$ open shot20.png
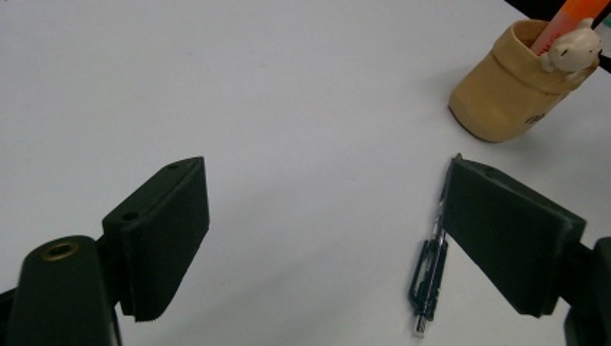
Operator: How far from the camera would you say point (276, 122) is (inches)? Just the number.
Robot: 9.5
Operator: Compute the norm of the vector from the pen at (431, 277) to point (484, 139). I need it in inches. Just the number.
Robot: 5.9
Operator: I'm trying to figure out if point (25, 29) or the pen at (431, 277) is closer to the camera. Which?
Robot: pen at (431, 277)
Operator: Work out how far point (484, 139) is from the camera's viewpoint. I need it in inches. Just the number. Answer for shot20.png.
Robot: 10.7
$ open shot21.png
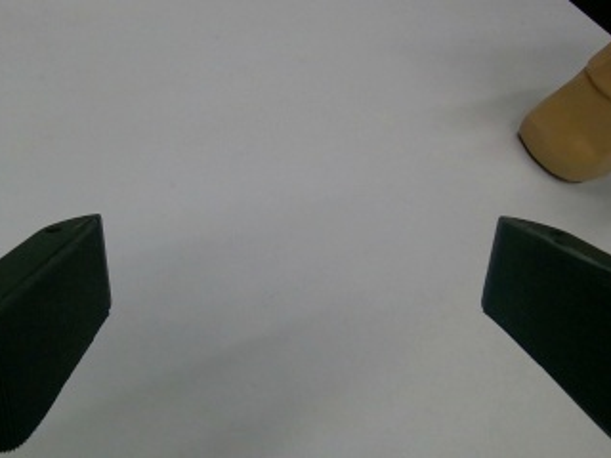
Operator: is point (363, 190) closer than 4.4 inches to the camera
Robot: Nope
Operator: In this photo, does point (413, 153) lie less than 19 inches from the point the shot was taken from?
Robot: Yep
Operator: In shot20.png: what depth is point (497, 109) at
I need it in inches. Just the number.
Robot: 9.9
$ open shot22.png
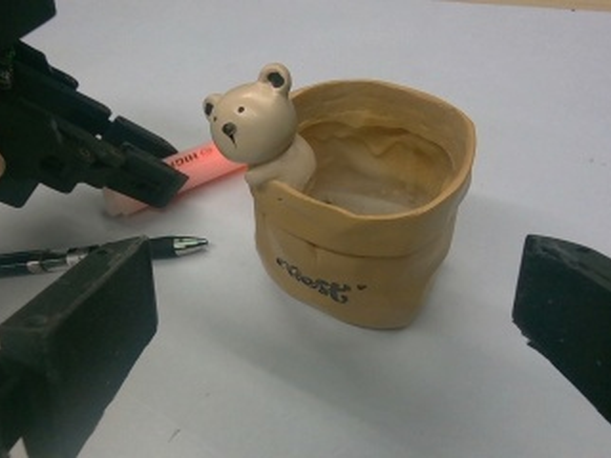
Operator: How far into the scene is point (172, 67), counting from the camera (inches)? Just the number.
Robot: 13.5
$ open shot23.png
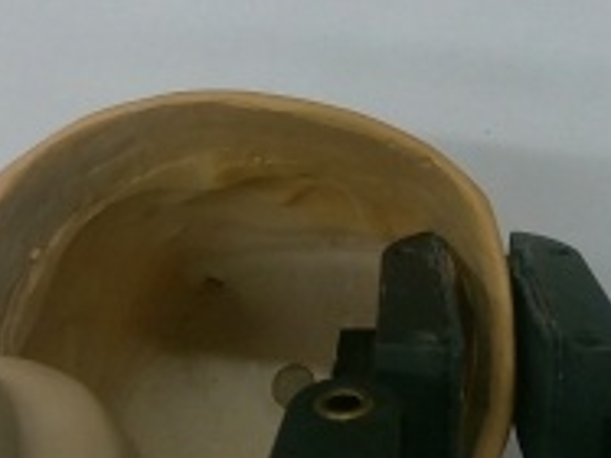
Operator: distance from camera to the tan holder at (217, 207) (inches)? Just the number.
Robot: 4.4
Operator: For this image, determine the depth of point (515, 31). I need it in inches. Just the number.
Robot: 6.9
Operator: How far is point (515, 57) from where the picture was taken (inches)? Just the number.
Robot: 6.8
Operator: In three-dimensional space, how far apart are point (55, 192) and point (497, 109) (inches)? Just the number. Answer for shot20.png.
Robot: 12.4
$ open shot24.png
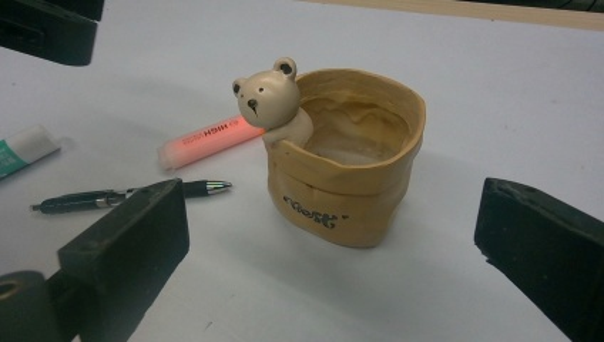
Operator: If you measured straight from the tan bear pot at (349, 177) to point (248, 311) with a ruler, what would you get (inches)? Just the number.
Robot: 3.8
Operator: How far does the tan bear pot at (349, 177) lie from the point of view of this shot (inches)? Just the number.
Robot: 5.1
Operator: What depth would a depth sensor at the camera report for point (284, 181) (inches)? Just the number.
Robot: 6.2
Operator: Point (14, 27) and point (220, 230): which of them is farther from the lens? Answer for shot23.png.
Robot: point (14, 27)
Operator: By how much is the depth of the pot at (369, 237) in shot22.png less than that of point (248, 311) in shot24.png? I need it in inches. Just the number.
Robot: 1.6
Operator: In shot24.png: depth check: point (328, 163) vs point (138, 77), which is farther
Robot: point (138, 77)
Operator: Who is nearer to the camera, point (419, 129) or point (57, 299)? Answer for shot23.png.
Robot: point (57, 299)
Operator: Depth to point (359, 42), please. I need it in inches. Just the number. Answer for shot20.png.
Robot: 12.8
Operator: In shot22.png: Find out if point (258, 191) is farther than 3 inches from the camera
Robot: Yep
